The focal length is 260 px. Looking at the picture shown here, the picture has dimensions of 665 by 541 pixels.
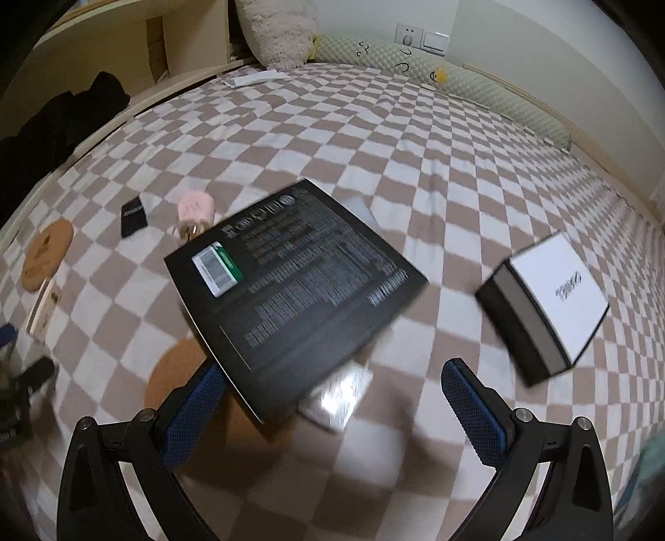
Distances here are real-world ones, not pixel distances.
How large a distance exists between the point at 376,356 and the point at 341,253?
0.073 m

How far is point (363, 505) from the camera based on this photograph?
10.8 cm

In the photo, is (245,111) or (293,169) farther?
(245,111)

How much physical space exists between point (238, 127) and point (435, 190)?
265 mm

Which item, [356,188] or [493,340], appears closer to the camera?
[493,340]

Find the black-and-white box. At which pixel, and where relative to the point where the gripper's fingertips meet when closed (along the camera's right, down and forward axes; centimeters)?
[548, 308], offset (14.3, -2.2, 0.0)

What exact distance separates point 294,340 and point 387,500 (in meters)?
0.113

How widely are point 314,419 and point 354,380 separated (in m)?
0.031

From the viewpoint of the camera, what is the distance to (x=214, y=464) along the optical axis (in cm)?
10.9

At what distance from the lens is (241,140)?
26.3 cm

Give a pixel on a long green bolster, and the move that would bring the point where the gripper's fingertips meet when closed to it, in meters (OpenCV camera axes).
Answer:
(437, 77), offset (0.287, -0.628, 0.373)

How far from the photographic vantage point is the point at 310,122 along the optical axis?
0.305 m

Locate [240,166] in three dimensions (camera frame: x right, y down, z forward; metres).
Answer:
(-0.100, -0.126, 0.237)

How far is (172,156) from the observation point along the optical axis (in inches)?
9.30

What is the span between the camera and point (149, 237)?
182mm

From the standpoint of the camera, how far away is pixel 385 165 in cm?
26.4

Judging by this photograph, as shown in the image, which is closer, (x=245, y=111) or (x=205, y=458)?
(x=205, y=458)

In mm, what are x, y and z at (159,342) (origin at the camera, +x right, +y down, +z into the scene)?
(-119, 37, 141)

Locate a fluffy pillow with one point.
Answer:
(276, 31)

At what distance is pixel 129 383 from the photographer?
121 millimetres

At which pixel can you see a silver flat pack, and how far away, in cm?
[339, 399], 12.8 cm
